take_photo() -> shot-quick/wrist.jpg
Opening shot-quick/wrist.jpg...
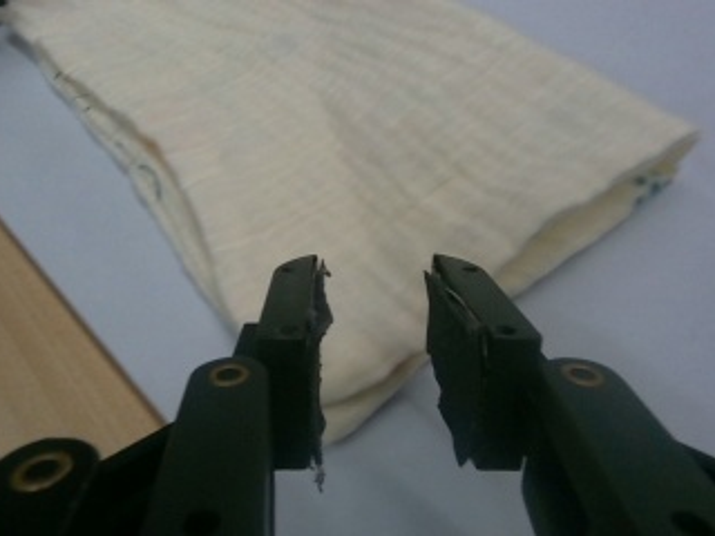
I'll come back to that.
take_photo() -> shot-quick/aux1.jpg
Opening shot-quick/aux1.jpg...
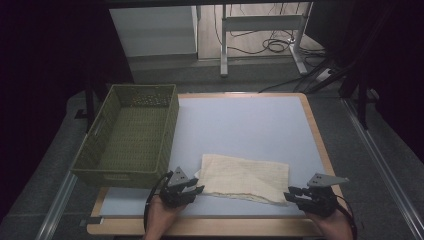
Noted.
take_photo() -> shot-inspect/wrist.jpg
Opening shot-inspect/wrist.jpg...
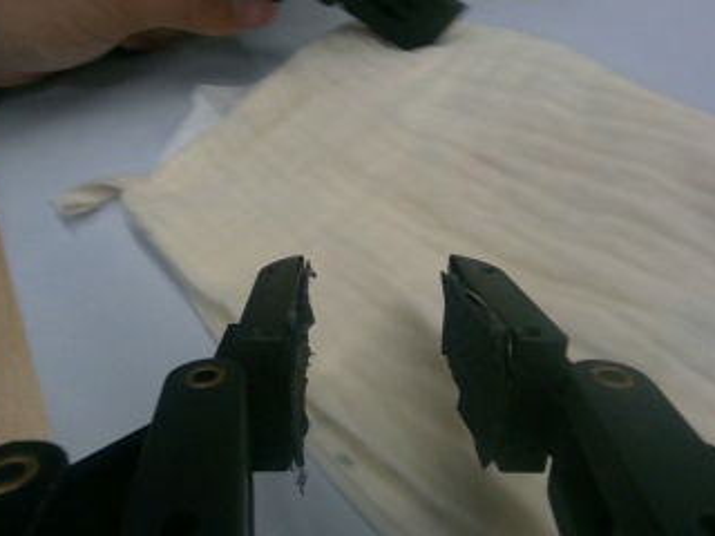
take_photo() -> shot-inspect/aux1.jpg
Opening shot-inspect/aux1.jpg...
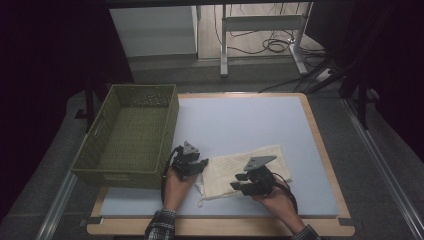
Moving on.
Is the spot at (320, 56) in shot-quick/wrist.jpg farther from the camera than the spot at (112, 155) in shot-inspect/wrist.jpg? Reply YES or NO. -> YES.
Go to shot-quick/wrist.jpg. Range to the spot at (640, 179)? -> ~7.1 inches.
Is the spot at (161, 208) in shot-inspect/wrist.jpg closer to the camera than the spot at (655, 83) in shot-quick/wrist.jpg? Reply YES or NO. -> YES.
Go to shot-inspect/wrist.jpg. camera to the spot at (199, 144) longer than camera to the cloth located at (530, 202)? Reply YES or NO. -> YES.
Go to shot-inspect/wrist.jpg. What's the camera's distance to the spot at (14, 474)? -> ~2.1 inches.
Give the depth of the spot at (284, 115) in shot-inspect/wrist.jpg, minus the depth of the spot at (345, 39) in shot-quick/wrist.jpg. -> -2.3 inches.
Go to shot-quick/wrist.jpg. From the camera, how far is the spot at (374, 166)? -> ~7.7 inches.
